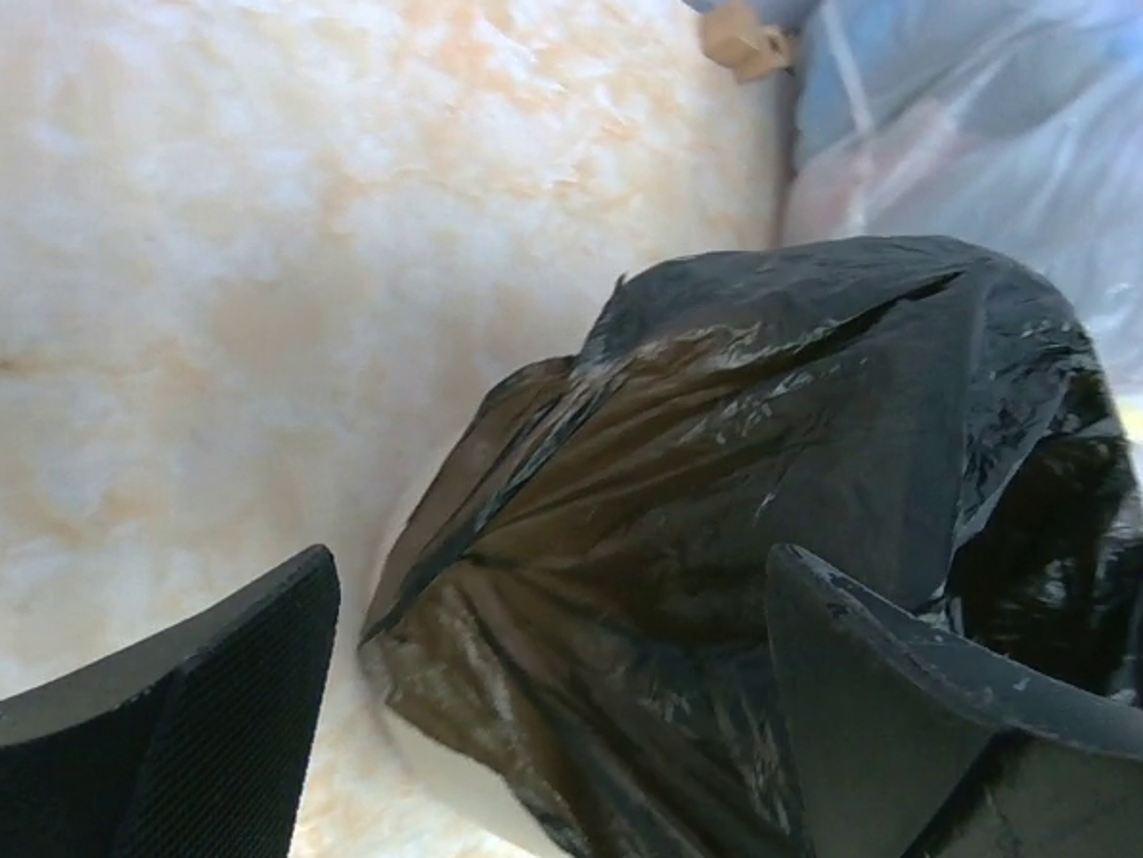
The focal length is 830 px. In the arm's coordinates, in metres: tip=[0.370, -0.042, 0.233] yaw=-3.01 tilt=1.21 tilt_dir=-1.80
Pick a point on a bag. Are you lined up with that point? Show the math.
Bag: at (833, 397)
Where the gripper would land if it went straight down: (160, 597)
Error right in the image ≈ 0.073 m
Error up in the image ≈ 0.042 m
Image right, in the arm's axes = (cos(yaw), sin(yaw)) = (cos(-3.01), sin(-3.01)) = (-0.991, -0.131)
Image up, in the arm's axes = (-sin(yaw), cos(yaw)) = (0.131, -0.991)
Move = error right · image right + error up · image up = 0.073 · (-0.991, -0.131) + 0.042 · (0.131, -0.991) = (-0.067, -0.051) m
New position = tip + move = (0.370, -0.042) + (-0.067, -0.051) = (0.303, -0.093) m
Length of the move = √((-0.067)² + (-0.051)²) = 0.084 m
Lined up (within 0.02 m)? 0.084 ≥ 0.02, so no
